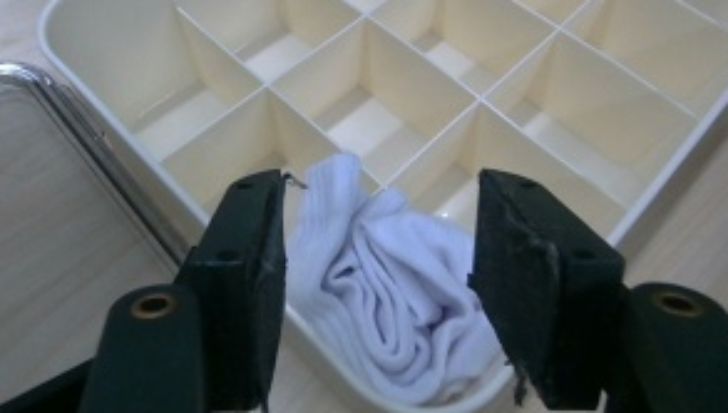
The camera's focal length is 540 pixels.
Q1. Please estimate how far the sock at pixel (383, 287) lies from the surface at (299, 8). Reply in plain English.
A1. roughly 16.7 cm

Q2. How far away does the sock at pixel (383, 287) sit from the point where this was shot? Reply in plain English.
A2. The depth is 15.4 cm.

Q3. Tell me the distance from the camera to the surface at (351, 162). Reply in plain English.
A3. About 16.7 cm.

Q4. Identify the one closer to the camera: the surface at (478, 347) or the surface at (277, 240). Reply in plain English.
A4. The surface at (277, 240) is closer.

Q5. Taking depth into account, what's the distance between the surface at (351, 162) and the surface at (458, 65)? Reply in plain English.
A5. Around 13.7 cm, point to point.

